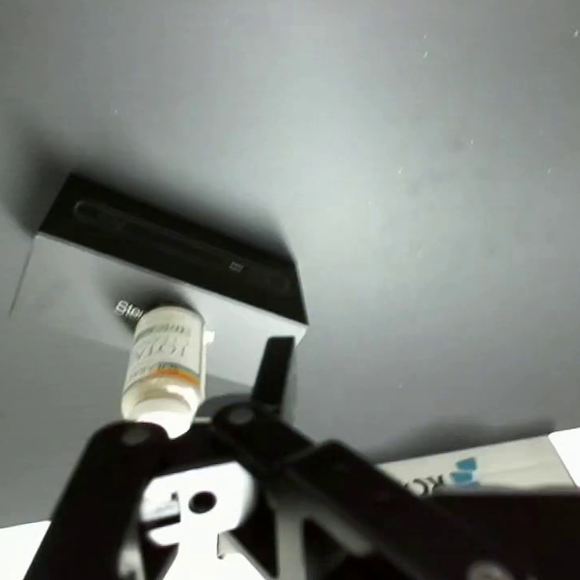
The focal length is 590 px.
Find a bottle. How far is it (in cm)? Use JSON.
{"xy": [167, 363], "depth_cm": 37.3}
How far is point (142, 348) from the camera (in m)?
0.40
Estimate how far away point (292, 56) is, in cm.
43.9
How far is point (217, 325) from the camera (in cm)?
44.4
